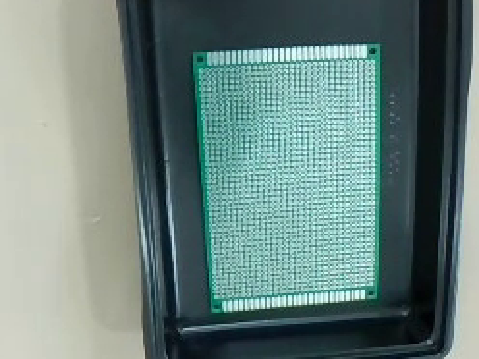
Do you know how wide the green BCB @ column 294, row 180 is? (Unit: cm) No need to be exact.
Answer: Approximately 8 cm
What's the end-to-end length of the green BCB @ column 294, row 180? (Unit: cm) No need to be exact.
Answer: Approximately 12 cm
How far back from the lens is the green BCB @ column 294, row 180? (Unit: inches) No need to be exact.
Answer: Approximately 12 in
